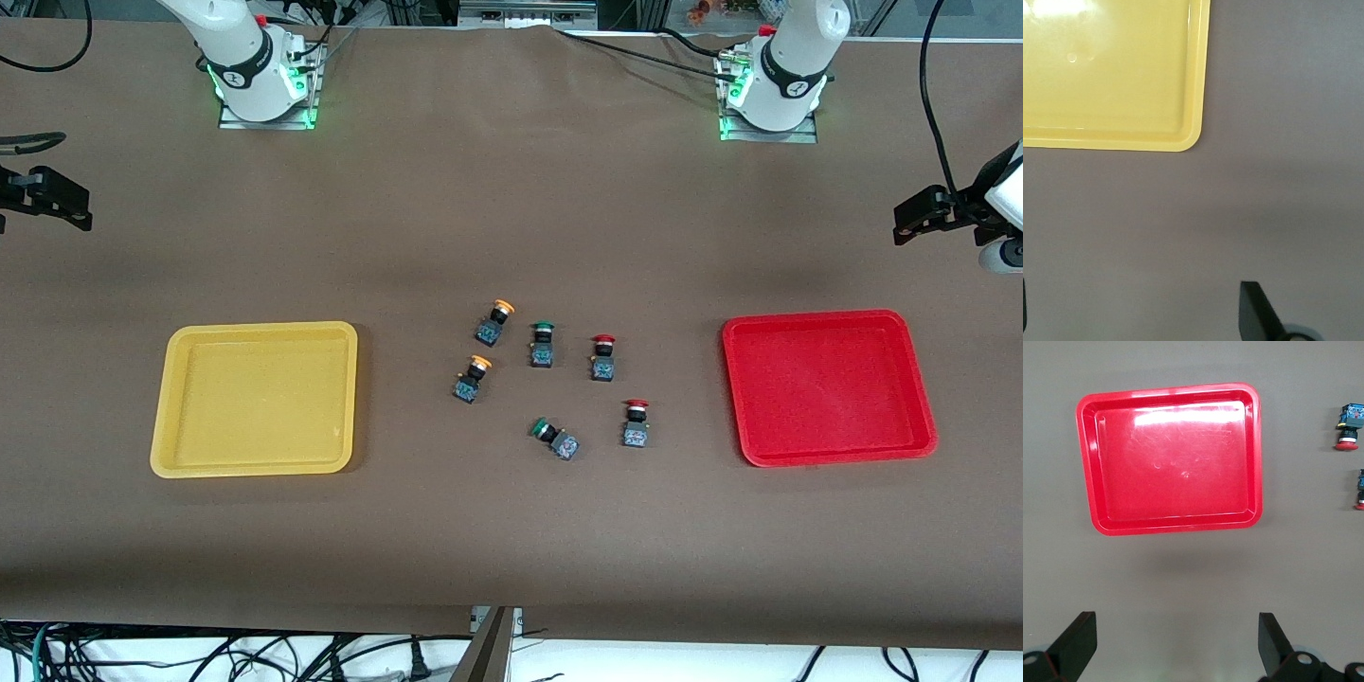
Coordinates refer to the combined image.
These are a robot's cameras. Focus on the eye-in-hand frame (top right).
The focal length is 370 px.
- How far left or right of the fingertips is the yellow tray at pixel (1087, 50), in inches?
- Left: 3.7 inches
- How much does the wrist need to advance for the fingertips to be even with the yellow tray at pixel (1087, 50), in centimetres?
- 40.0 centimetres
